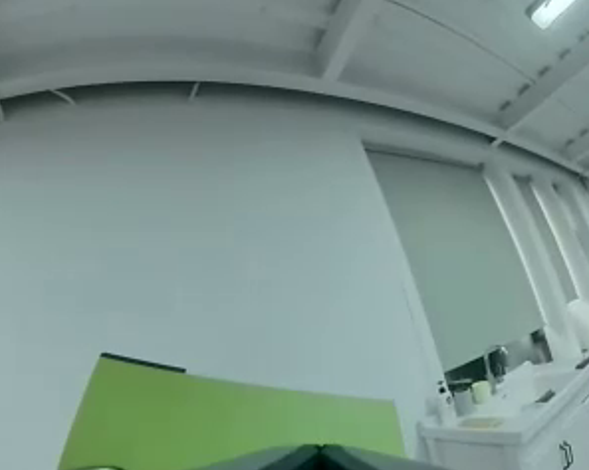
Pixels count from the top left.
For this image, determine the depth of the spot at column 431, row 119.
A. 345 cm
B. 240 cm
B
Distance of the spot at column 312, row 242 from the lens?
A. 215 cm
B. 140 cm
B
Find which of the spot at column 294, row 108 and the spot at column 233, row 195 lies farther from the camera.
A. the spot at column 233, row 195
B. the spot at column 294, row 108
B
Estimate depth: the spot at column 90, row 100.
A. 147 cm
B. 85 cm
A
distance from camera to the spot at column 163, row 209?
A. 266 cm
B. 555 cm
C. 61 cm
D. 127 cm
D
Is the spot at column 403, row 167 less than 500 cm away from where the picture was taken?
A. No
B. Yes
B
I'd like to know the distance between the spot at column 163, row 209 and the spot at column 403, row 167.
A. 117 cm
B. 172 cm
B
